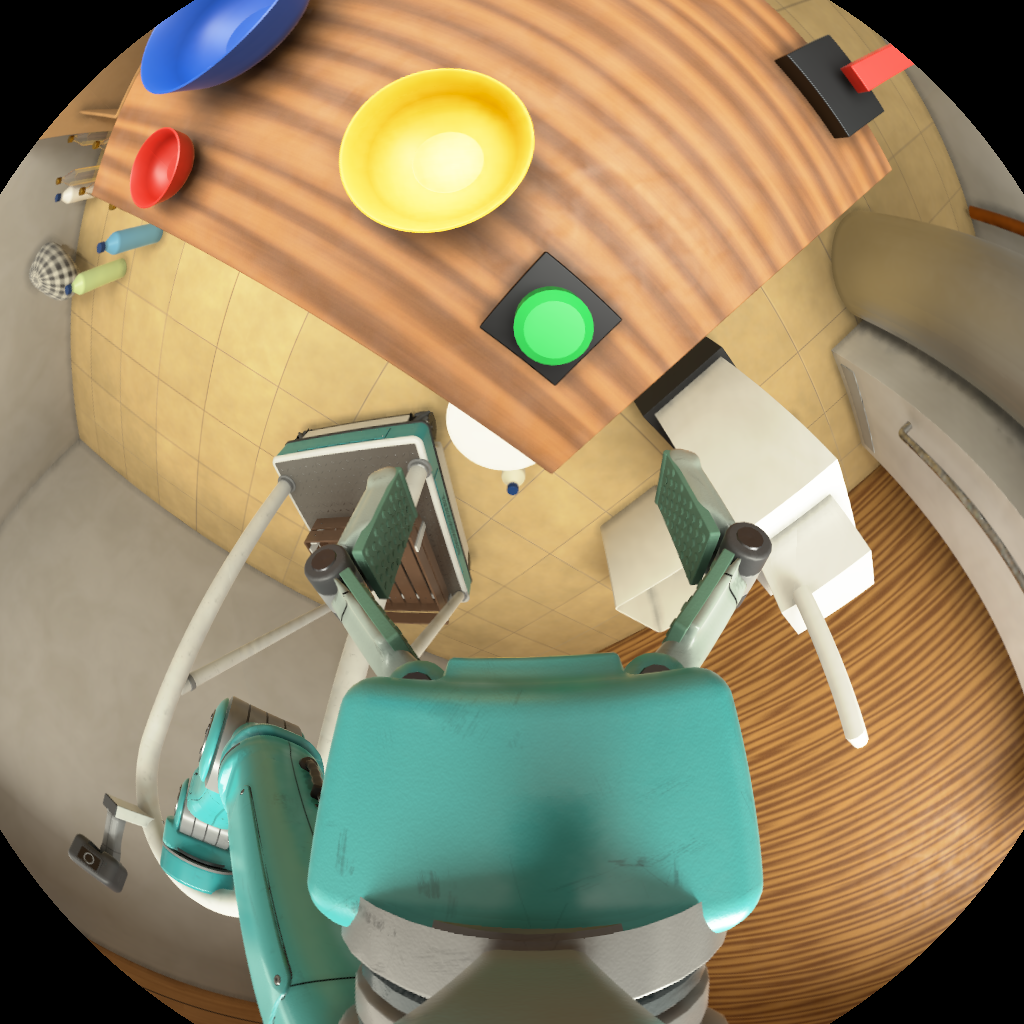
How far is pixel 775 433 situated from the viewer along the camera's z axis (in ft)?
1.956

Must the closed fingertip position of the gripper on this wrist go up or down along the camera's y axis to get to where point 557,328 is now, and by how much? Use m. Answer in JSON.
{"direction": "up", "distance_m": 0.130}

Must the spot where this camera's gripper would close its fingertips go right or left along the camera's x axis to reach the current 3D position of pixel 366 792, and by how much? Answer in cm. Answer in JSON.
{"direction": "left", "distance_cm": 3.0}

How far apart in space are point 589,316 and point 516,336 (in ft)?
0.198

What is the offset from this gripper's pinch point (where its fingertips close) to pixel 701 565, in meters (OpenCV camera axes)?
(0.049, 0.028, -0.037)

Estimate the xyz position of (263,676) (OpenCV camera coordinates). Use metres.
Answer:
(-1.386, 0.917, 1.549)

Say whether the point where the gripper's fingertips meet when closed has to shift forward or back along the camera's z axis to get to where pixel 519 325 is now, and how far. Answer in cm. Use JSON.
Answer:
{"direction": "forward", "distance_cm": 12.1}

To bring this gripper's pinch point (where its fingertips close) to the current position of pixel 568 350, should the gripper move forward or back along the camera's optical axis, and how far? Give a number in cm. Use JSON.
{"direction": "forward", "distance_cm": 13.1}

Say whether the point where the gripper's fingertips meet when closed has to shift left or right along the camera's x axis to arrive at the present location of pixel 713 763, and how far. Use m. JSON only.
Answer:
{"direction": "right", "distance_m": 0.021}

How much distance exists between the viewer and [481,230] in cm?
24.0

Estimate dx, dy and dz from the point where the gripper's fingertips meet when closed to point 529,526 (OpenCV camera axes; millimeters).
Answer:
(67, 73, 1411)

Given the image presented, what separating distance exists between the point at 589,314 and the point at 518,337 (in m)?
0.059

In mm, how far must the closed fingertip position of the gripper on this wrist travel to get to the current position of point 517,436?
252

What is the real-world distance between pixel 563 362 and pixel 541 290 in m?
0.063

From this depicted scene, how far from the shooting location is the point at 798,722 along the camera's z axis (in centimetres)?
105.7

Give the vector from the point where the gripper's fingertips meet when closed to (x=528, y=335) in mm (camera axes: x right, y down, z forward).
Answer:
(5, -126, 124)

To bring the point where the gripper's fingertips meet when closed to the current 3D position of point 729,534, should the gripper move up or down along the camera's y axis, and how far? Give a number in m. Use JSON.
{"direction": "down", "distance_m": 0.018}

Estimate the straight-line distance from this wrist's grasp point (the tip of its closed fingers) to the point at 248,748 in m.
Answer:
0.236

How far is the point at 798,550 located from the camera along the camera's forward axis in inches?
20.42

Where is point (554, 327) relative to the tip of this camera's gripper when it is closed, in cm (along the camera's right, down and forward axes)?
(2.5, -13.1, 11.9)
